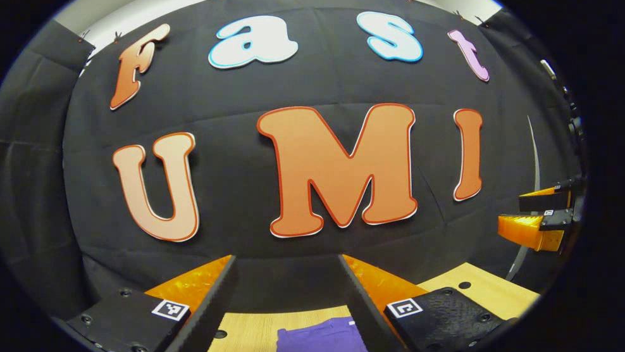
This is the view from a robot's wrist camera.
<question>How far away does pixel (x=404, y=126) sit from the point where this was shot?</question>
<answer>41.2 cm</answer>
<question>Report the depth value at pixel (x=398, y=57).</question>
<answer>40.1 cm</answer>
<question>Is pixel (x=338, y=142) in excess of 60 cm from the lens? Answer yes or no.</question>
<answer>no</answer>
